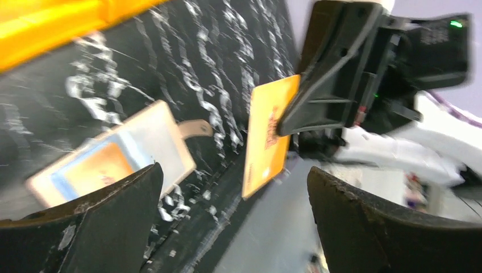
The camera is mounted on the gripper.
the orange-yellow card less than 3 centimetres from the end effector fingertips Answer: Nope
